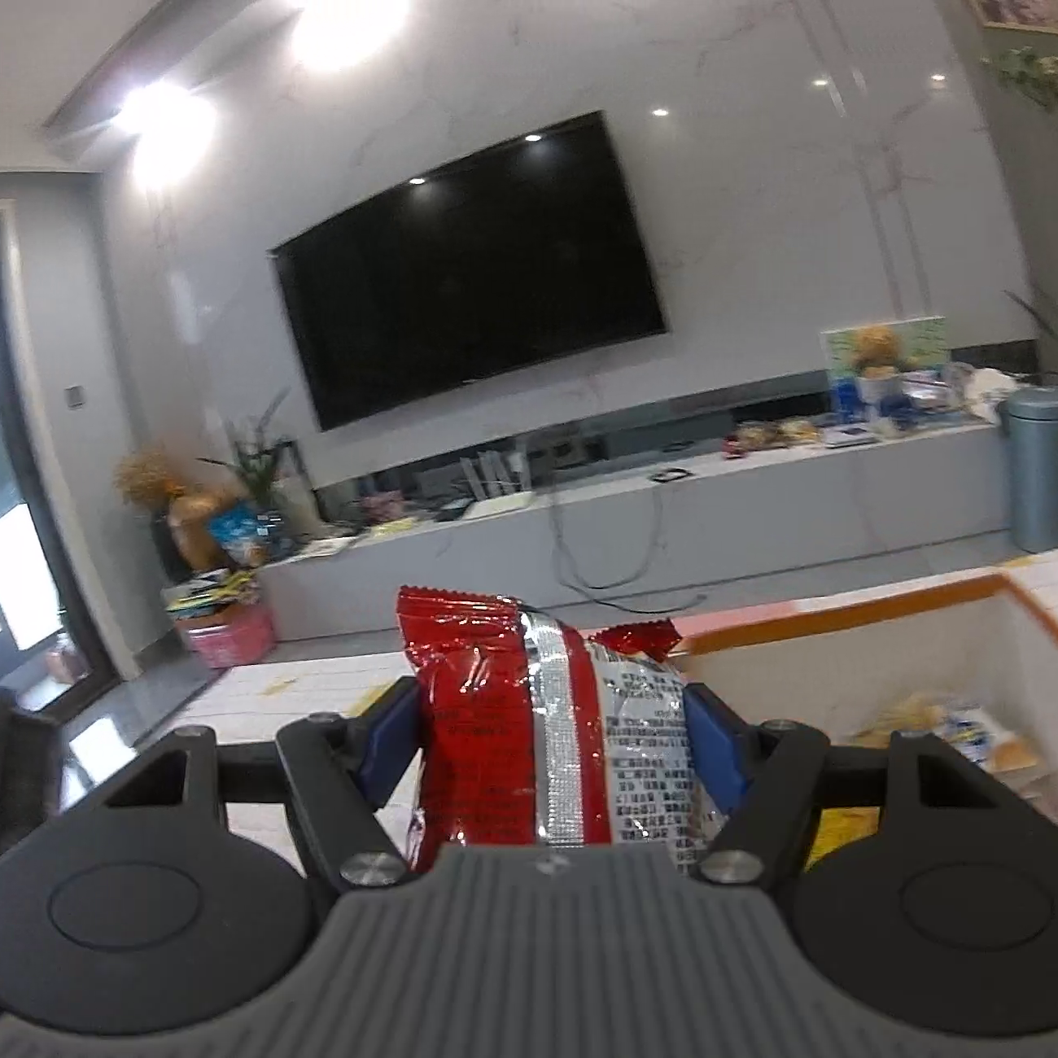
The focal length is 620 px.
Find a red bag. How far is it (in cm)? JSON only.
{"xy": [483, 716], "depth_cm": 11.8}
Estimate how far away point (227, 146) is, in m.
1.713
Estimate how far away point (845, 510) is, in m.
1.438
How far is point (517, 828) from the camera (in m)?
0.104
